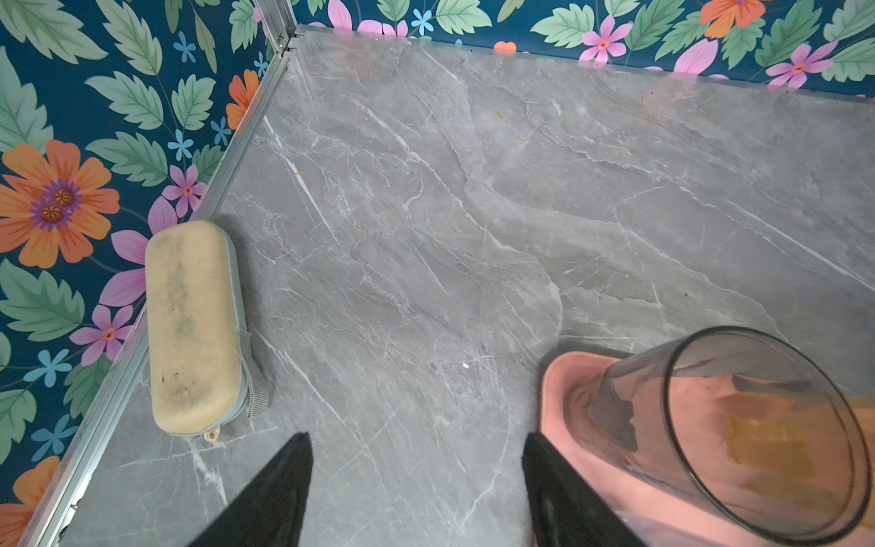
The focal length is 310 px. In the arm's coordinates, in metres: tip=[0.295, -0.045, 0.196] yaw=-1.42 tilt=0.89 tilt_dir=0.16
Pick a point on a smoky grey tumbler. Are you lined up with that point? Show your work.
Smoky grey tumbler: pixel (738, 436)
Spot straight below the gripper: (419, 435)
Offset right in the image ≈ 0.194 m
Offset up in the image ≈ 0.000 m
Image right, in the arm's axes = (cos(yaw), sin(yaw)) = (cos(-1.42), sin(-1.42)) = (0.150, -0.989)
Image up, in the arm's axes = (-sin(yaw), cos(yaw)) = (0.989, 0.150)
Move = offset right * image right + offset up * image up = 0.194 * (0.150, -0.989) + 0.000 * (0.989, 0.150) = (0.029, -0.192) m
Target = tip + move = (0.295, -0.045) + (0.029, -0.192) = (0.324, -0.237) m
Distance to move = sqrt(0.029^2 + (-0.192)^2) = 0.194 m
Lined up (within 0.02 m)? 0.194 >= 0.02, so no
